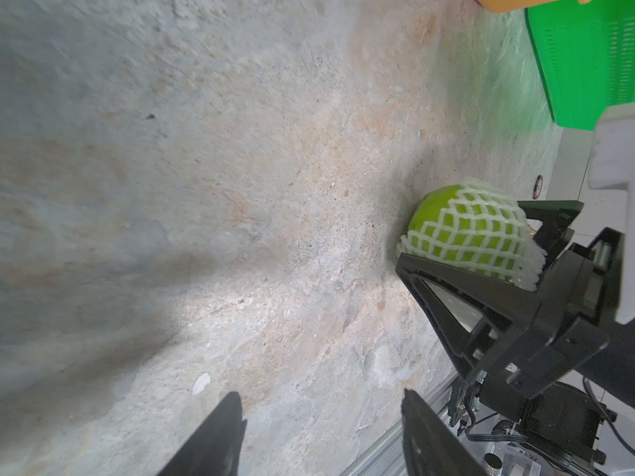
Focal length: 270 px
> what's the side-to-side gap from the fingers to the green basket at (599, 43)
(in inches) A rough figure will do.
right by 10
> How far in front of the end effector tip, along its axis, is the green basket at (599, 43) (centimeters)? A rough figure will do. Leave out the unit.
25
